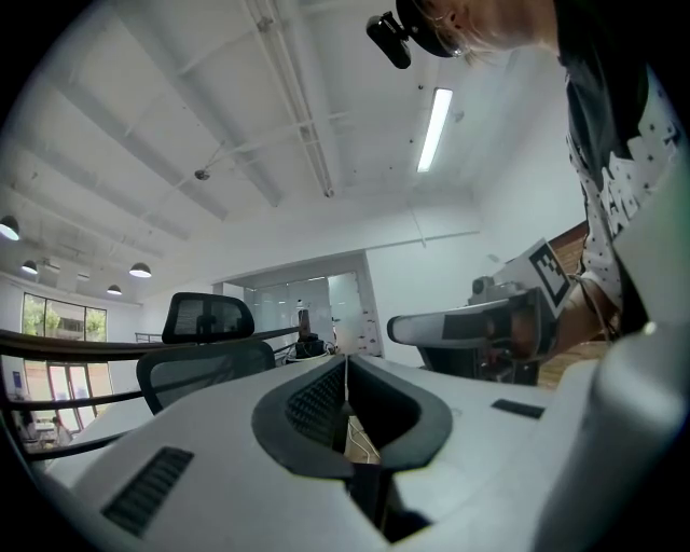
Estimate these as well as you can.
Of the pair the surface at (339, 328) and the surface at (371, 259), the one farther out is the surface at (339, 328).
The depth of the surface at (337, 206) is 3.0 m.
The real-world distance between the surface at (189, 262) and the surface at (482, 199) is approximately 7.0 m.
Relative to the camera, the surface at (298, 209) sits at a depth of 3.2 m.
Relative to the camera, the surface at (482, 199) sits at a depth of 2.4 m.
